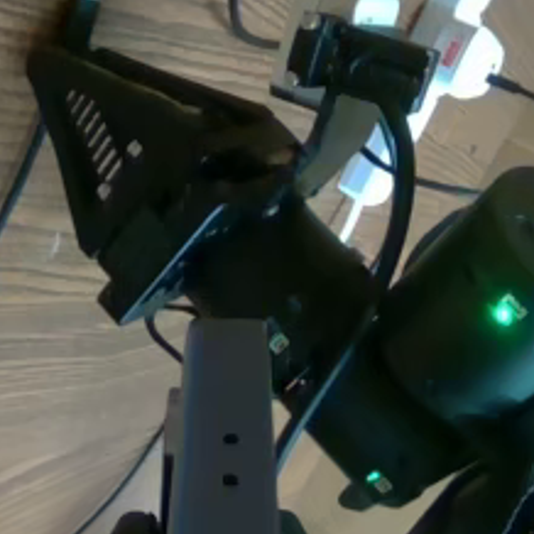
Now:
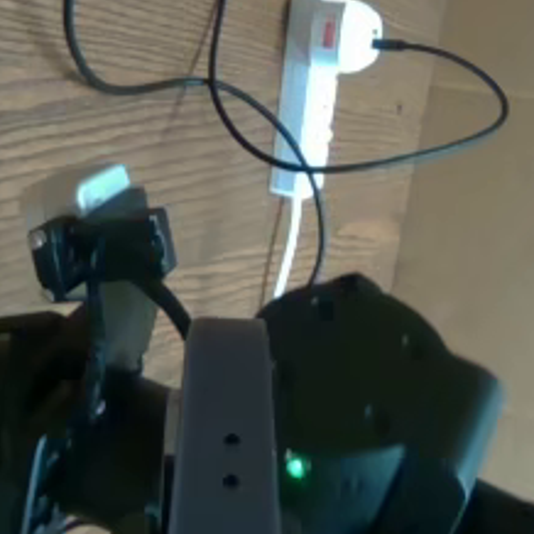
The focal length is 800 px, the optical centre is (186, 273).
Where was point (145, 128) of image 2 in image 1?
[256, 83]
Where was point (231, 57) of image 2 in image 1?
hidden
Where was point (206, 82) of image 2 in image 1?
hidden
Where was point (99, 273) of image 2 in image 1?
moved
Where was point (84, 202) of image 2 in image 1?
moved
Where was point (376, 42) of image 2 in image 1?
[490, 77]
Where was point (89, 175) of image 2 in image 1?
moved
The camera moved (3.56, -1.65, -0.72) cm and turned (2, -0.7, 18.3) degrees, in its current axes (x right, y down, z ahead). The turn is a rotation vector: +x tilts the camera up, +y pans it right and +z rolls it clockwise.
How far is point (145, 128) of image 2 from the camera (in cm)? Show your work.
Same point in image 1: (256, 83)
Lens distortion: small
With the camera's turn undone = (256, 83) rotated by (-2, 0.7, -18.3) degrees = (207, 98)
Shift in x = 207 − 145 = 62 px
Pixels from centre = 207 − 186 = 21 px
Depth = (focal length × move right − pixels from centre × move ahead) ÷ shift = (800 × 3.56 − 21 × (-0.72)) ÷ 62 = (2848 − (-15.12)) ÷ 62 = 2863.12 ÷ 62 = 46.2 cm
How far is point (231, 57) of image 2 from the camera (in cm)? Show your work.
Same point in image 1: hidden, so can't triangulate
Depth by eye ≈ 53.3 cm
